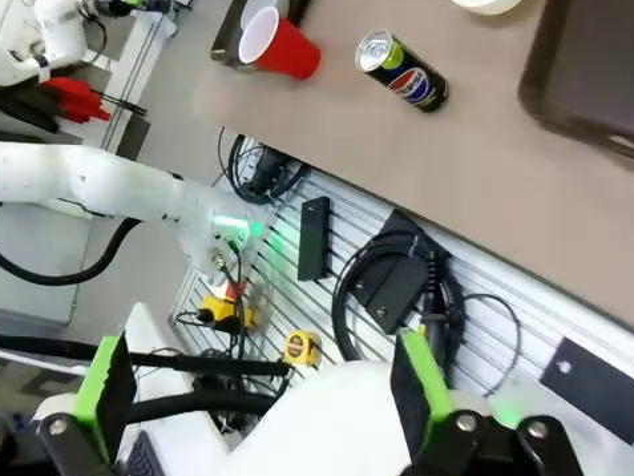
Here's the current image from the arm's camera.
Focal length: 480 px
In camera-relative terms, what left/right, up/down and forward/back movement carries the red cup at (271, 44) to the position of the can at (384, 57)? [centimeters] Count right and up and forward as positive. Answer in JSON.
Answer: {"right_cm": 10.4, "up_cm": -10.0, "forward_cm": -25.4}
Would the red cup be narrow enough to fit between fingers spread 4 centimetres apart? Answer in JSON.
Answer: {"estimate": false}
